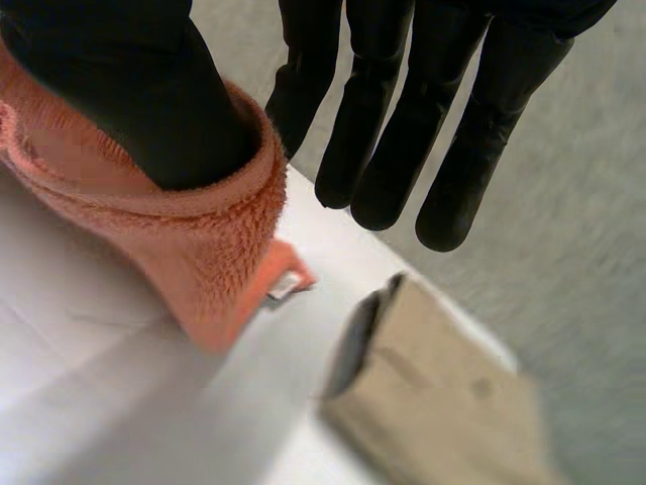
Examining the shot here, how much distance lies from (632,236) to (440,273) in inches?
11.16

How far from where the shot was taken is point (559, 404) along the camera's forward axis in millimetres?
686

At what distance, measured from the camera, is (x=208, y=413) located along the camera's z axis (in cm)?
25.7

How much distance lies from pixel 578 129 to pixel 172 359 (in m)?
0.614

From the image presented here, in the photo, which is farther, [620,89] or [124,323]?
[620,89]

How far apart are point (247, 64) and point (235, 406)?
24.47 inches

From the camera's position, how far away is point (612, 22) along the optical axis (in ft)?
1.735

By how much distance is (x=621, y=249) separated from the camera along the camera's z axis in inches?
23.33

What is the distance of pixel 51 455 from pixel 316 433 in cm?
16.8

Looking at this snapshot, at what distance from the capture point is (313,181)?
73.0 centimetres

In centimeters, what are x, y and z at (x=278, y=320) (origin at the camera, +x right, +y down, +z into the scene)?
(-3.8, 7.5, 36.5)

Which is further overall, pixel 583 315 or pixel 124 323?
pixel 583 315

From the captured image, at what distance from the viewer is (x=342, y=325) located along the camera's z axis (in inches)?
16.52

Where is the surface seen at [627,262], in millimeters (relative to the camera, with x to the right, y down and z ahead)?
(465, 35, 594)

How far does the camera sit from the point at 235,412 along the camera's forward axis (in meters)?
0.269

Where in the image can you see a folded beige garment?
(445, 404)

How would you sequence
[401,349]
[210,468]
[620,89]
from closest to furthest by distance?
[210,468]
[401,349]
[620,89]

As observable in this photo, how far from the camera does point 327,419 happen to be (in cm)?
30.9
